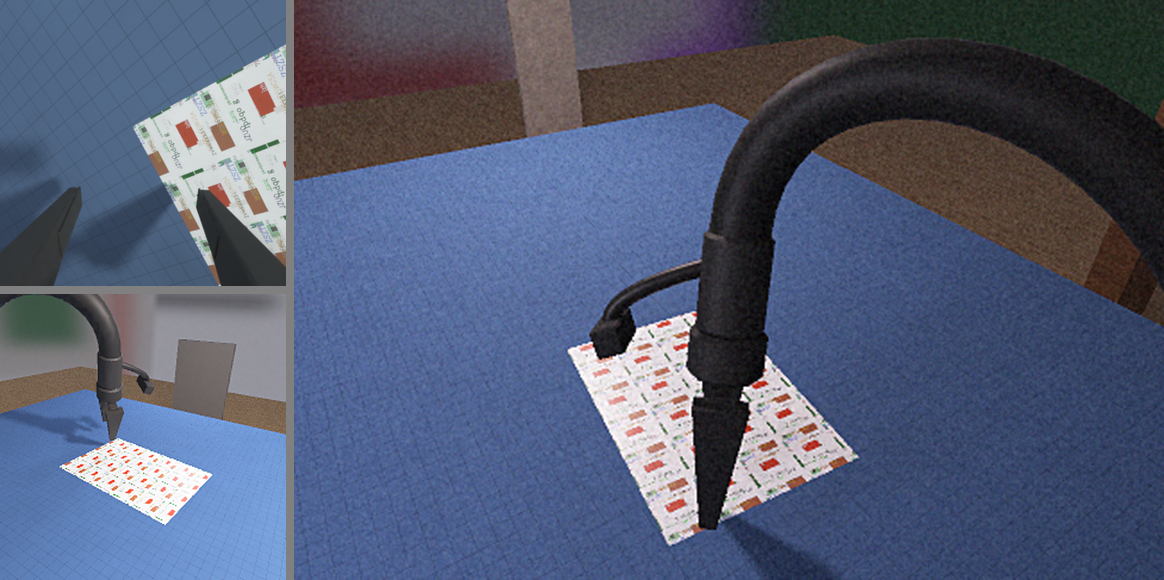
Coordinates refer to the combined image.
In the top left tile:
[request] Does the camera see point (147, 170) at a greater distance than point (272, 270)? Return a boolean.
[reply] true
[request] how far away is point (179, 32) from the camera in this shot
[reply] 0.152 m
[request] Checking: how far is point (179, 32) from point (195, 178)?
[reply] 0.100 m
[request] Point (182, 59) or point (92, 121), farther from camera?
[reply] point (92, 121)
[request] Looking at this photo, what's the depth of point (30, 213)?
[reply] 0.251 m
[request] what depth is point (195, 178) at
[reply] 0.176 m
